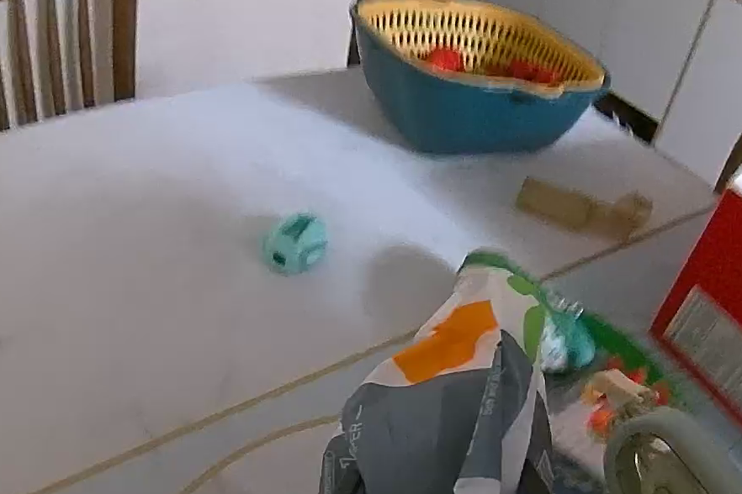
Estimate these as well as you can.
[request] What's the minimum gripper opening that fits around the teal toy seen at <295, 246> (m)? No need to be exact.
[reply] 0.04 m.
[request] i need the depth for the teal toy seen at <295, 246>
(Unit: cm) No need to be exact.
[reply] 32 cm.
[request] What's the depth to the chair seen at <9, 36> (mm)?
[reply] 772 mm.
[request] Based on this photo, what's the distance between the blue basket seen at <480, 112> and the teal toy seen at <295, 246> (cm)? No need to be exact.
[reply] 16 cm.
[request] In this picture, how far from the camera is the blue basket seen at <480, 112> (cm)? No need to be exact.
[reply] 40 cm.
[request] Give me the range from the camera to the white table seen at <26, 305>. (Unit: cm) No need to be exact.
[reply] 27 cm.
